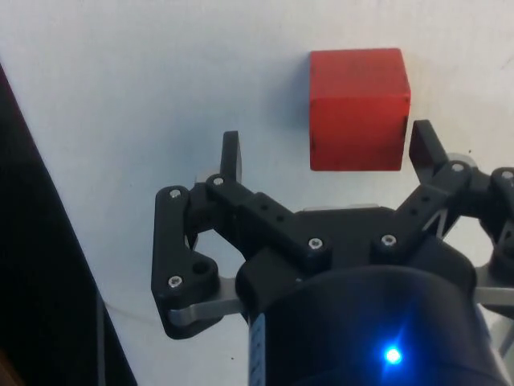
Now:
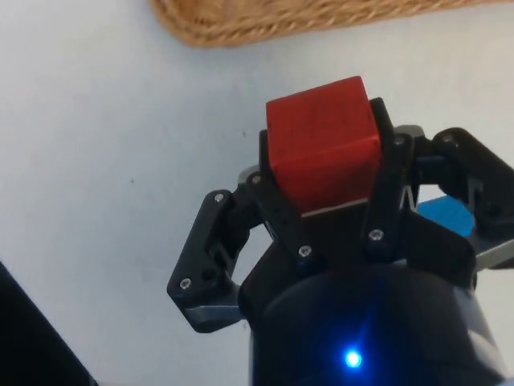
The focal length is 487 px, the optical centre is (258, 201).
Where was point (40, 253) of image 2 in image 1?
[75, 62]
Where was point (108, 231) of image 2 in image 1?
[205, 44]
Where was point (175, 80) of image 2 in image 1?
out of view
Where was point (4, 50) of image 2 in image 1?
out of view
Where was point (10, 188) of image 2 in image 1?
out of view
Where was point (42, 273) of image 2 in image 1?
[68, 99]
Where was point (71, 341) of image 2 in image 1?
[81, 221]
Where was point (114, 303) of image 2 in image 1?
[167, 175]
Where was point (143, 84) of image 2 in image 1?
out of view
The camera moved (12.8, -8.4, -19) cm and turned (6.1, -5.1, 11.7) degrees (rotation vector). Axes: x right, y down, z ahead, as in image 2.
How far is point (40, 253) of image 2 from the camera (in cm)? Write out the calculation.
In image 1: (75, 62)
Lens distortion: small
With the camera's turn undone = (75, 62) rotated by (-6.1, 5.1, -11.7) degrees = (108, 153)
Shift in y = 153 - 253 = -100 px
Pixels from centre = 153 - 201 = -48 px
Depth = (focal length × move down - pixels from centre × move ahead) / shift = (487 × (-8.4) - (-48) × (-19)) / (-100) = (-4090.8 - 912) / (-100) = -5002.8 / (-100) = 50.0 cm
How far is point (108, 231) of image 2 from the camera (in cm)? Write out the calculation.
In image 1: (205, 44)
Lens distortion: small
With the camera's turn undone = (205, 44) rotated by (-6.1, 5.1, -11.7) degrees = (225, 109)
Shift in y = 109 - 231 = -122 px
Pixels from centre = 109 - 201 = -92 px
Depth = (focal length × move down - pixels from centre × move ahead) / shift = (487 × (-8.4) - (-92) × (-19)) / (-122) = (-4090.8 - 1748) / (-122) = -5838.8 / (-122) = 47.9 cm
